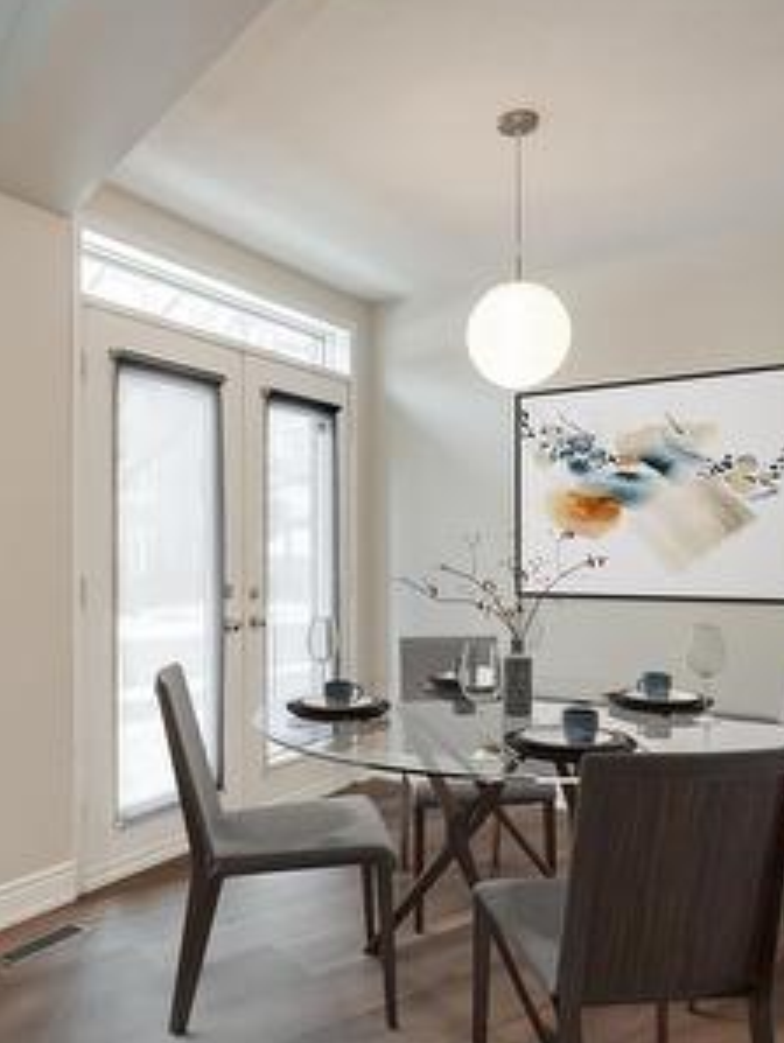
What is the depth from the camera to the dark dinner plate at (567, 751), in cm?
212.5
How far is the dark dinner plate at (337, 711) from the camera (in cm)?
251.9
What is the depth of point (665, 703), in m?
2.555
